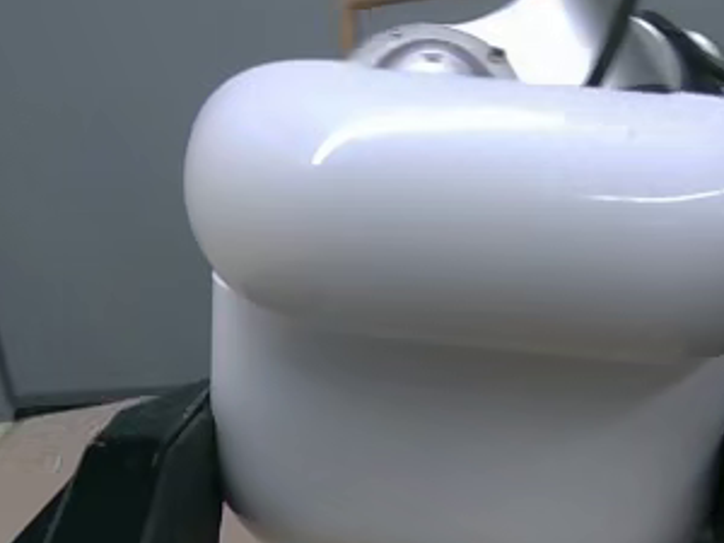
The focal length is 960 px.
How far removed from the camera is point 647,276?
0.071 m

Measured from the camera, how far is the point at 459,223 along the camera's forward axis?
2.85 inches

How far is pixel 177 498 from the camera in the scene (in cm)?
8.1

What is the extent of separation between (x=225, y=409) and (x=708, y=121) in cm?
5.0

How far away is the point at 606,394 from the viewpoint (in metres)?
0.084

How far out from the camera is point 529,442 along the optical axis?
0.281 ft

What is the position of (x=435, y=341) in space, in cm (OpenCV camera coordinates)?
(0.6, 0.6, 7.9)

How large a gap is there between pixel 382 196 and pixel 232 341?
2.3cm

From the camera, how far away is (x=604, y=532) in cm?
8.7

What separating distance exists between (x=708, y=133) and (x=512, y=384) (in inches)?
1.04

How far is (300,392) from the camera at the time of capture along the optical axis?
8.6cm

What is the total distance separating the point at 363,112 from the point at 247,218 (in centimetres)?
1.2

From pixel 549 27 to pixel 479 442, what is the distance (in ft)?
0.741

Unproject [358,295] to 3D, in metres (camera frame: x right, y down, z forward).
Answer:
(0.000, 0.002, 0.075)

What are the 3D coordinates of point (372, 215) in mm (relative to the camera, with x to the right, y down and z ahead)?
(1, -4, 73)

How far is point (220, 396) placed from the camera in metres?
0.091

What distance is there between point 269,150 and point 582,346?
0.029 meters

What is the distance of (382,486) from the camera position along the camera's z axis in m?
0.089
